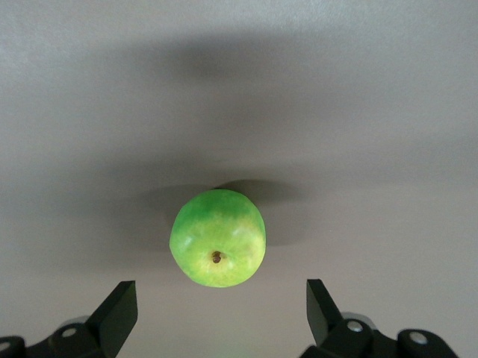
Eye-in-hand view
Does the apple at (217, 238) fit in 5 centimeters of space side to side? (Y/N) N
